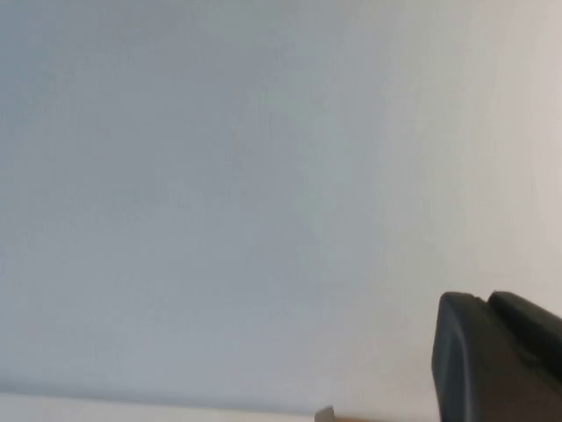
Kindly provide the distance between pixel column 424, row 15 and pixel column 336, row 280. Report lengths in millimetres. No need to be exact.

403 mm

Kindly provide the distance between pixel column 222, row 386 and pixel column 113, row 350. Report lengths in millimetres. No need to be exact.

186 mm

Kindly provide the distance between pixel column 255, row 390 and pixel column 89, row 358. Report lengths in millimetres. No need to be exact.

275 mm

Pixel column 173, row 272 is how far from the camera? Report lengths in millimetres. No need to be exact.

823 mm

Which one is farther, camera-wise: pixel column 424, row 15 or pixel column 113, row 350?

pixel column 113, row 350

